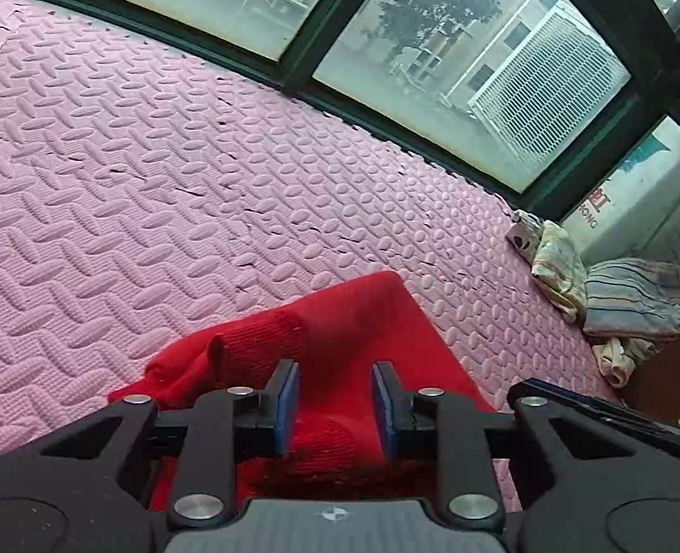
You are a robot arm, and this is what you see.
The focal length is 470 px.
In camera coordinates, the spot at pixel (197, 490) has a depth of 0.065m.
The vector from the spot at pixel (469, 177) to the spot at pixel (197, 490) has a length of 0.903m.
The spot at pixel (505, 56) and the spot at pixel (43, 280) are 0.781m apart.
Along the camera's viewing axis, the spot at pixel (43, 280) is 0.255m out.
The distance from the camera to the spot at pixel (505, 56) comes out to 0.731m.
From the lens, the spot at pixel (634, 35) is about 0.664m away.
The straight-line distance between the spot at pixel (436, 17) and the spot at pixel (634, 35) is 0.399m.
